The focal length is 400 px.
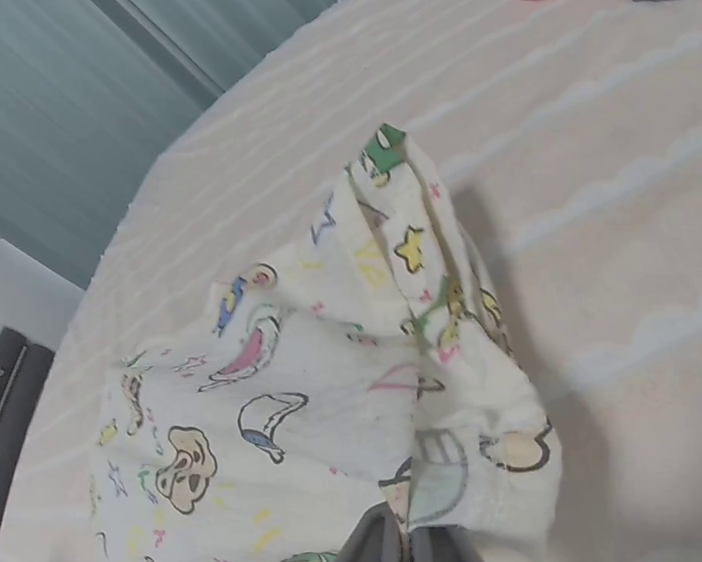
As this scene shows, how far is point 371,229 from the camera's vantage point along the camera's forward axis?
0.17 meters

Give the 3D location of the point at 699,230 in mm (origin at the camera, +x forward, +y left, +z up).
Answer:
(124, -139, 22)

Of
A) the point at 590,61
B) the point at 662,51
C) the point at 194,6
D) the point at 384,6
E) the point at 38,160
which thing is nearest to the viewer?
the point at 662,51

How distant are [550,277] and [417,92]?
0.25 meters

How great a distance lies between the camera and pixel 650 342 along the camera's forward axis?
0.12 m

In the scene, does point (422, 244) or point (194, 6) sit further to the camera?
point (194, 6)

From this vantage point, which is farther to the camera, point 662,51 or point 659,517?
point 662,51

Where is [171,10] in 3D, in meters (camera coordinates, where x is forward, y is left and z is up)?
(1.254, 0.677, 0.989)

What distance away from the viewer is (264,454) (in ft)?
0.45

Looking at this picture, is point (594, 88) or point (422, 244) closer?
point (422, 244)

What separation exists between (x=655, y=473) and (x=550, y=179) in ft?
0.49

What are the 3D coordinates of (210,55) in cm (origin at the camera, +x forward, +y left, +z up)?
(139.3, 55.3, 86.0)

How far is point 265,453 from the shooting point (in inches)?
5.35

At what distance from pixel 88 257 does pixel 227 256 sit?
2166mm

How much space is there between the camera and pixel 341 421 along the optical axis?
0.397 ft

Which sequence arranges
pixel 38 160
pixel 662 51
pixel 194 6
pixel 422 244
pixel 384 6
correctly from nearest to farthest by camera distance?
pixel 422 244
pixel 662 51
pixel 384 6
pixel 194 6
pixel 38 160

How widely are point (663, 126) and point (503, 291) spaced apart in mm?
123

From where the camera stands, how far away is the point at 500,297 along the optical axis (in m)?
0.17

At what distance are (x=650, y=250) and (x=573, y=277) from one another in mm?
35

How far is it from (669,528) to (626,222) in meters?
0.12

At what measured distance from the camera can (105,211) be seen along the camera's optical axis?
1866mm

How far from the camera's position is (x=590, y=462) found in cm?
10.9

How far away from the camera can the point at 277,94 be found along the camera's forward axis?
703 mm
